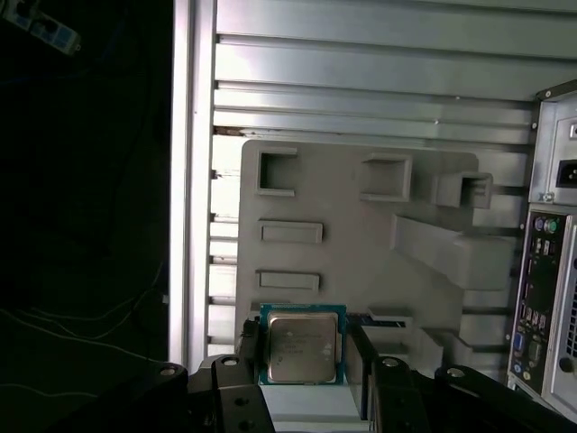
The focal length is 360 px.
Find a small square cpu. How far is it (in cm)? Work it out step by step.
Position in the image: (303, 351)
Edge pixels: (302, 305), (302, 383)
Size in the image = 383 - 305 = 78 px
Real size ≈ 3.4 cm
Depth = focal length · real size / size in the image = 360 · 3.4 / 78 = 15.7 cm
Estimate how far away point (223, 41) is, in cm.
31.8
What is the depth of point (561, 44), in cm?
32.1
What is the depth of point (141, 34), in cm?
110.1
